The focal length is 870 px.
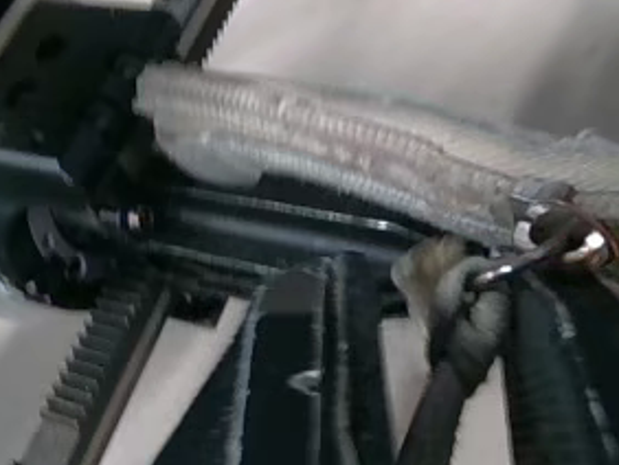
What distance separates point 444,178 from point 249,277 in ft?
0.160

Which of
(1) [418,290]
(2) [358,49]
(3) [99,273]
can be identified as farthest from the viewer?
(2) [358,49]

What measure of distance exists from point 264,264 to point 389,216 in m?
0.024

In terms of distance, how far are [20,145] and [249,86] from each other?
3.6 cm

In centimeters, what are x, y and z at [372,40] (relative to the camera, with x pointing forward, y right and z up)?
(26.9, 2.0, 6.0)

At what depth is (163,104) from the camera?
0.125m

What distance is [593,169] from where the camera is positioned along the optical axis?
0.285ft

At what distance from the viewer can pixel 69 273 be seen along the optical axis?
0.478 ft

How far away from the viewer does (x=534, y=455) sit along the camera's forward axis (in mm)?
75

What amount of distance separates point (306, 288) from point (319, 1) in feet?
0.753

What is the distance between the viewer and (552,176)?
88mm

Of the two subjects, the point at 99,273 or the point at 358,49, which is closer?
the point at 99,273

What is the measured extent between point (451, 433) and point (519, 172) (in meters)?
0.028

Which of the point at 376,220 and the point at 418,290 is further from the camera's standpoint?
the point at 376,220

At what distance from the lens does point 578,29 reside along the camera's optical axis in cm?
22.3

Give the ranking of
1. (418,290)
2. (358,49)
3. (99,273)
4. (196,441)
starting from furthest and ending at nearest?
(358,49), (99,273), (418,290), (196,441)

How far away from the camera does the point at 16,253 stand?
0.141 meters

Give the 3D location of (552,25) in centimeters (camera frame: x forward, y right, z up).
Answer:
(22.9, 6.5, 5.6)

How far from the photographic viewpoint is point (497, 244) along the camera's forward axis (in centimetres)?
9.3

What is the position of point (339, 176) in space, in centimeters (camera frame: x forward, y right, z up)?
(10.6, 0.4, 0.7)

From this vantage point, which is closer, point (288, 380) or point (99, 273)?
point (288, 380)

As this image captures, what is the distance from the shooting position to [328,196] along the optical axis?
12.3 cm
